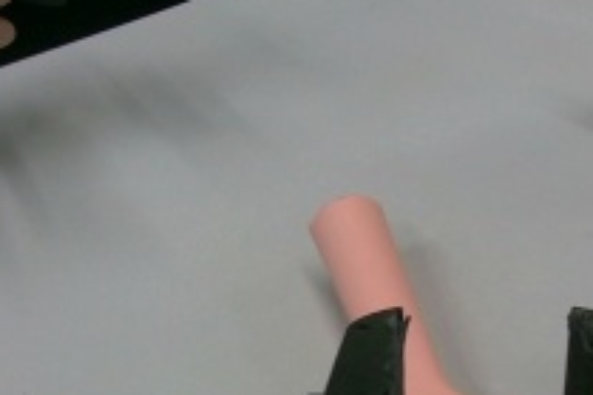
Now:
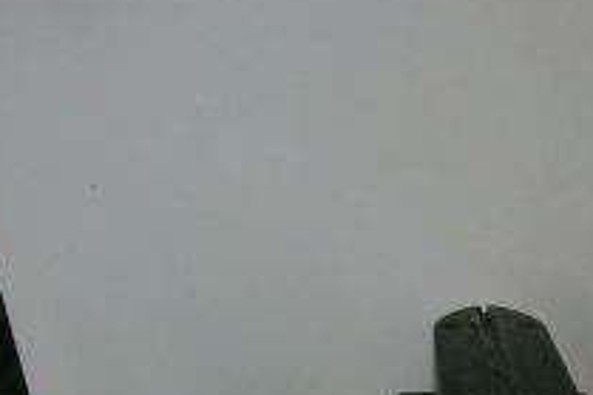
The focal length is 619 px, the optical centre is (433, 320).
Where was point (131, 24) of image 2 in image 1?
[63, 297]
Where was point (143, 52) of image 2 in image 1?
[68, 313]
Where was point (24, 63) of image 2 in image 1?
out of view
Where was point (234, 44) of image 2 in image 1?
[128, 302]
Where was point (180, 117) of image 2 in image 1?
[87, 349]
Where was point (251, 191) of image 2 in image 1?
[127, 386]
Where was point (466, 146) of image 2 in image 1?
[264, 345]
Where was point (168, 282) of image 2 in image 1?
out of view
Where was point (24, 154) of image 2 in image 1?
out of view
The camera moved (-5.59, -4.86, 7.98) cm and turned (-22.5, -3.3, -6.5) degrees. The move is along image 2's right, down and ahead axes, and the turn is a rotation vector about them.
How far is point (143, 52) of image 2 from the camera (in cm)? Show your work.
In image 1: (68, 313)
Lens distortion: small
With the camera's turn undone = (68, 313) rotated by (22.5, 3.3, 6.5) degrees = (99, 16)
Parallax in x = 99 − 143 = -44 px
Pixels from centre = 99 − 433 = -334 px
Depth = (focal length × move right − pixels from centre × move ahead) / parallax = (619 × (-5.59) − (-334) × 7.98) / (-44) = (-3460.21 − (-2665.32)) / (-44) = -794.89 / (-44) = 18.1 cm
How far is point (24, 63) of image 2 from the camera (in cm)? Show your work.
In image 1: out of view, so can't triangulate
Depth ≈ 17.8 cm
